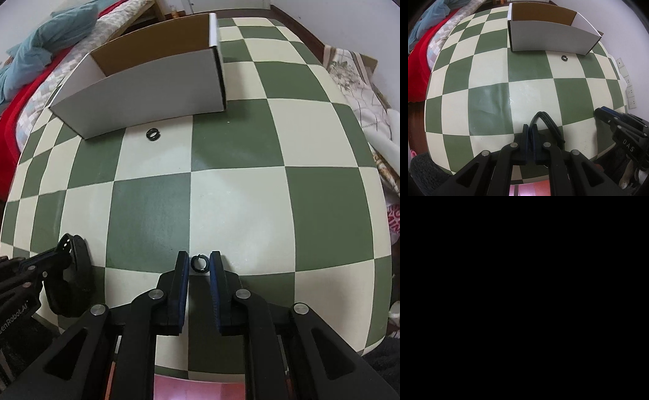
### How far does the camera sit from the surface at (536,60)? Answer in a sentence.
I'd say 0.158 m.

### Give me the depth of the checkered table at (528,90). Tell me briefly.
Around 0.144 m.

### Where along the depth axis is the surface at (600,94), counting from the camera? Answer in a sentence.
That's 0.156 m.

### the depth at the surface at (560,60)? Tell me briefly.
Maybe 0.163 m.

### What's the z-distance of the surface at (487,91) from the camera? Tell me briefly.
Depth: 0.139 m.

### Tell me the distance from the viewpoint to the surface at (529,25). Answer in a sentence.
Its depth is about 0.103 m.

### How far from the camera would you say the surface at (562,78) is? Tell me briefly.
Somewhere near 0.154 m.

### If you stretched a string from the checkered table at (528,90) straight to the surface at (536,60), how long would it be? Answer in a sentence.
The distance is about 0.063 m.

